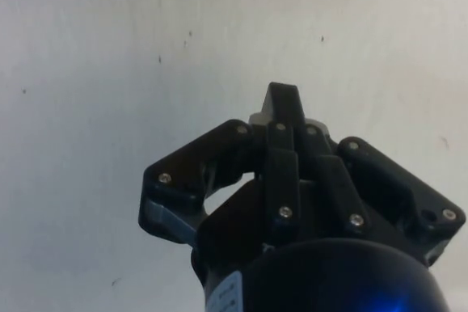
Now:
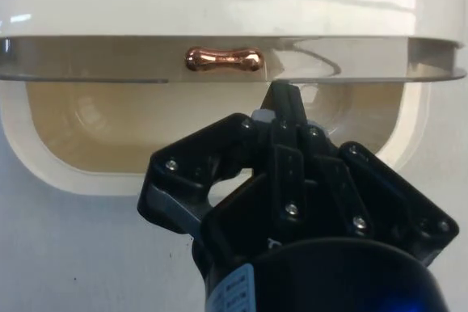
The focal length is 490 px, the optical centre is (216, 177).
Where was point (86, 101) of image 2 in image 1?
out of view
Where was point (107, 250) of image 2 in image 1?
[55, 51]
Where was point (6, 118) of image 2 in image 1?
out of view
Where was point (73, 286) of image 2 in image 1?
[12, 104]
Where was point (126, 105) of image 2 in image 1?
out of view
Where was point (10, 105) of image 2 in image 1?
out of view
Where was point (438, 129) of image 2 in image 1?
out of view
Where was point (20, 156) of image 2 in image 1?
out of view
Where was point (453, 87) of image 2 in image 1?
out of view
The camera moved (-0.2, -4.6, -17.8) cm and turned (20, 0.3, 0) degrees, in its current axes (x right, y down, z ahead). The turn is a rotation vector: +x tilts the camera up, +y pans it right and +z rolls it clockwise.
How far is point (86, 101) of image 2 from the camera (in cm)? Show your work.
Same point in image 1: out of view, so can't triangulate
Estimated depth ≈ 52.8 cm
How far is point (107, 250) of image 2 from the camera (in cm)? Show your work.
Same point in image 1: (55, 51)
Lens distortion: small
With the camera's turn undone = (55, 51) rotated by (-20, -0.3, 0) degrees = (57, 225)
Disparity in x = 57 − 107 = -50 px
Pixels from centre = 57 − 216 = -159 px
Depth = (focal length × move right − pixels from centre × move ahead) / disparity = (490 × (-0.2) − (-159) × (-17.8)) / (-50) = (-98 − 2830.2) / (-50) = -2928.2 / (-50) = 58.6 cm
